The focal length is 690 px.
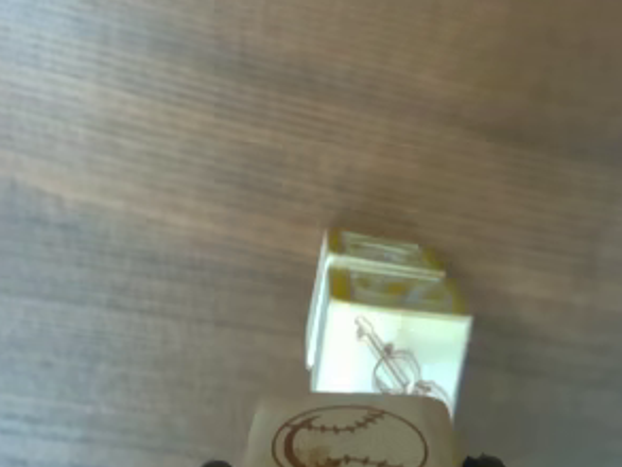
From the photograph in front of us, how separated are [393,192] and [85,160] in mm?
85

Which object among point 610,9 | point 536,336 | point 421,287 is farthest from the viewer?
point 536,336

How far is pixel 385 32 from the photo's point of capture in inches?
7.28

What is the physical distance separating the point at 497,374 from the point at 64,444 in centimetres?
13.4

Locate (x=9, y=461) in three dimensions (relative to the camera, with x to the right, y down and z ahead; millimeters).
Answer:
(-92, 70, 214)

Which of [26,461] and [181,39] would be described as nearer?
[181,39]

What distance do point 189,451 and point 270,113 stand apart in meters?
0.106

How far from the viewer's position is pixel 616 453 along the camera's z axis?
0.214 meters

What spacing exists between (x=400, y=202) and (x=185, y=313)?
0.229ft

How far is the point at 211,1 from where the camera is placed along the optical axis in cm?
18.3

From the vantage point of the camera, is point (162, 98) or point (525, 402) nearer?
point (162, 98)

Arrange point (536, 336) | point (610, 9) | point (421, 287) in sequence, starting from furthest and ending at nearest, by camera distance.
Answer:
1. point (536, 336)
2. point (610, 9)
3. point (421, 287)

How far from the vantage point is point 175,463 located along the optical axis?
214mm

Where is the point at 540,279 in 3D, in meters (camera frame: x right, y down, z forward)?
(0.068, 0.014, 0.200)

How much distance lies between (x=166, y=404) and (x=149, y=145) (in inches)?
3.06

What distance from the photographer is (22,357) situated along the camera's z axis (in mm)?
206

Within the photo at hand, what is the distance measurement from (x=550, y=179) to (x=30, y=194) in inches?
5.74

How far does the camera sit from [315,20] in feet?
0.605

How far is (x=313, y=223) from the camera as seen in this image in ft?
0.646

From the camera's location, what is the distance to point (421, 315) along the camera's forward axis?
14.3 cm

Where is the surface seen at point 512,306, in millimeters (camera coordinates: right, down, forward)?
(61, 22, 203)

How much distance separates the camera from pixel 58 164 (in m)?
0.193
